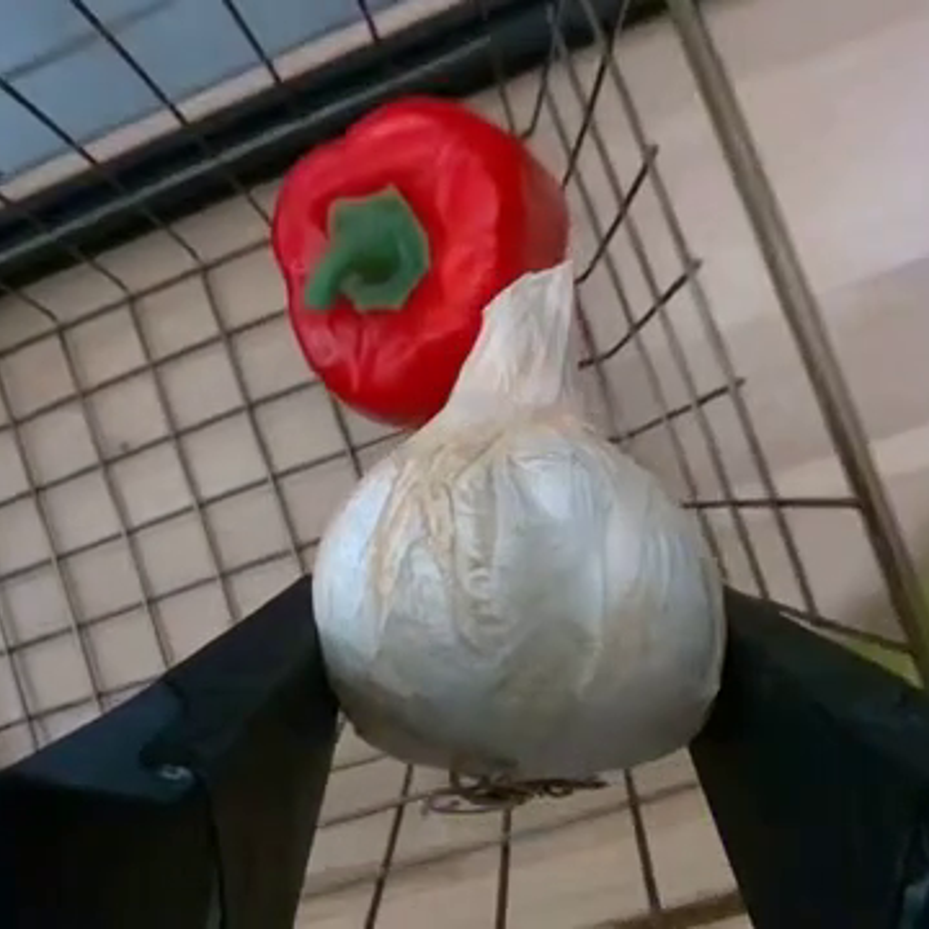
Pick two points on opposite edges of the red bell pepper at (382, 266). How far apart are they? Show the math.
True size ≈ 7.6 cm
Edges: (307, 357), (498, 130)
Size in pixels = sqrt((498 - 307)^2 + (357 - 130)^2) = 297 px
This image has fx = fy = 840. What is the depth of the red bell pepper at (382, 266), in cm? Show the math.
Distance = focal length * true size / size in pixels = 840 * 7.6 / 297 = 21.5 cm
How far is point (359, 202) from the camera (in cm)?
21.1
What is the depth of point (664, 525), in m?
0.093
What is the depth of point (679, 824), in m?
0.256
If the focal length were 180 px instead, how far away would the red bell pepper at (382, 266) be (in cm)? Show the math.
Distance = focal length * true size / size in pixels = 180 * 7.6 / 297 = 4.6 cm
